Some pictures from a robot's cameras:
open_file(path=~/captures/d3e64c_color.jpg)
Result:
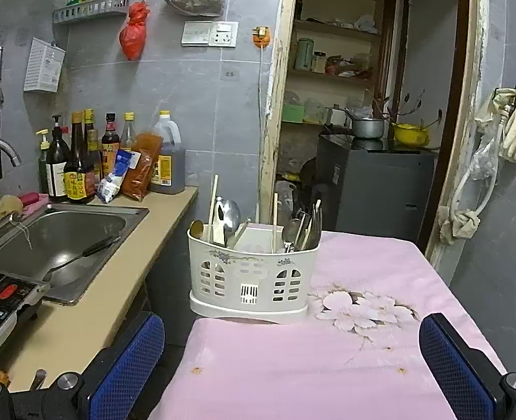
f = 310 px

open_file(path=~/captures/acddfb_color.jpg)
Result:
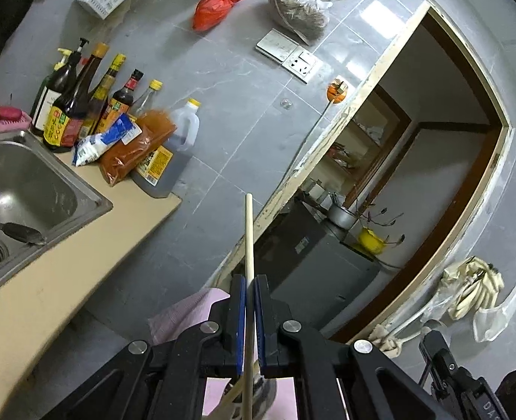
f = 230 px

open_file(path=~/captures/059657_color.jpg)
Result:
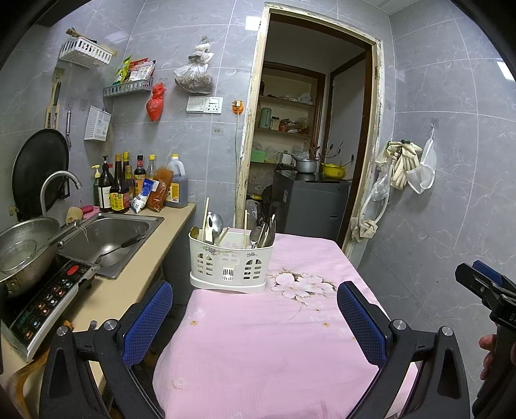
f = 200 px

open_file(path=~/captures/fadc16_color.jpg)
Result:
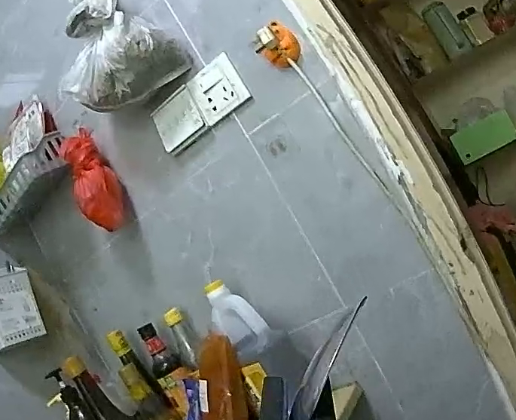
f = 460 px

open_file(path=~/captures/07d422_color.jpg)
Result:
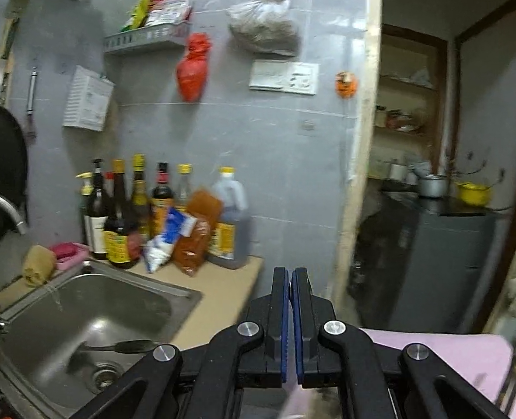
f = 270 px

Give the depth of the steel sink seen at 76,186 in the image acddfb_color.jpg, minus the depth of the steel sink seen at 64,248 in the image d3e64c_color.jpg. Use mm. -417 millimeters
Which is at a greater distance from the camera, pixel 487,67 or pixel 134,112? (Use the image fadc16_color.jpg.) pixel 487,67
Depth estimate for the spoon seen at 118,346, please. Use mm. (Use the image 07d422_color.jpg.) 395 millimeters
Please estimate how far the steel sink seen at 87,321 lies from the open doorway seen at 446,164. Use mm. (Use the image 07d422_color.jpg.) 2127 millimeters
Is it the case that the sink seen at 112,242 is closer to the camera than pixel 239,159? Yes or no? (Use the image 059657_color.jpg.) yes
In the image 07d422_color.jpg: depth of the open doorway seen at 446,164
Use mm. 1560 millimeters
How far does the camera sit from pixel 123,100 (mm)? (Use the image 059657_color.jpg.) 768 millimeters
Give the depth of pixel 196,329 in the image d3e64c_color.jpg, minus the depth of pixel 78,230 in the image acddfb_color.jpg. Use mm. 153 millimeters
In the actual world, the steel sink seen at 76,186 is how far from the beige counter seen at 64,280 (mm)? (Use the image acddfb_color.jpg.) 230 millimeters
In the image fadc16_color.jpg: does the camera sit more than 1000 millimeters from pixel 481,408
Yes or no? no
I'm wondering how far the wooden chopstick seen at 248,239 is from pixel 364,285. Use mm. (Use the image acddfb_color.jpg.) 1298 millimeters
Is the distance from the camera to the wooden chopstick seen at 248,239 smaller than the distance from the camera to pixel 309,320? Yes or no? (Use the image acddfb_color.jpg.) yes
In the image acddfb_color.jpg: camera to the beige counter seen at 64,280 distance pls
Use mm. 200 millimeters
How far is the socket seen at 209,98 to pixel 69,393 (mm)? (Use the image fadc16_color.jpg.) 555 millimeters
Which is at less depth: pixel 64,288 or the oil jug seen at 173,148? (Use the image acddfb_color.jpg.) pixel 64,288
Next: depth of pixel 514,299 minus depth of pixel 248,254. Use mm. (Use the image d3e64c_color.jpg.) 319 millimeters
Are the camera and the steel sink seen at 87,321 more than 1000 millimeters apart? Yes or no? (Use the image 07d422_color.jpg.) no
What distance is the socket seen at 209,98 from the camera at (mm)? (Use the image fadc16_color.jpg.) 697 millimeters
